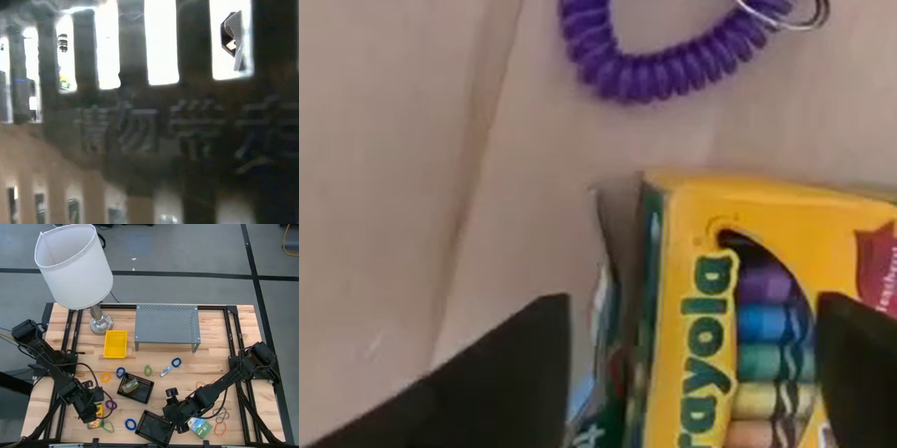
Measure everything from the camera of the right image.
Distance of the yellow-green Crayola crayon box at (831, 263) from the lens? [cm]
12.8 centimeters
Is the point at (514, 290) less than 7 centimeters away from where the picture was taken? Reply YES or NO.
NO
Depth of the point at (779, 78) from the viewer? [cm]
14.4 centimeters
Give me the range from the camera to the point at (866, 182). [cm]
15.2 centimeters
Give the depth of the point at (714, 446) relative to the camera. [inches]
5.2 inches
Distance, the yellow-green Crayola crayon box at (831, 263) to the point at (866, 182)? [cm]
3.4 centimeters
